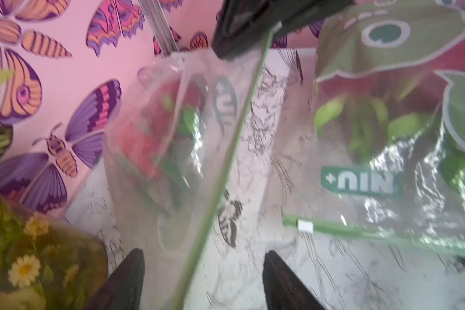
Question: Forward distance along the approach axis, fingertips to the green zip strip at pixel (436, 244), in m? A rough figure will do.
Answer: 0.06 m

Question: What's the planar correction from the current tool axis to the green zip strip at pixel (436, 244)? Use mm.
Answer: right by 202 mm, then down by 61 mm

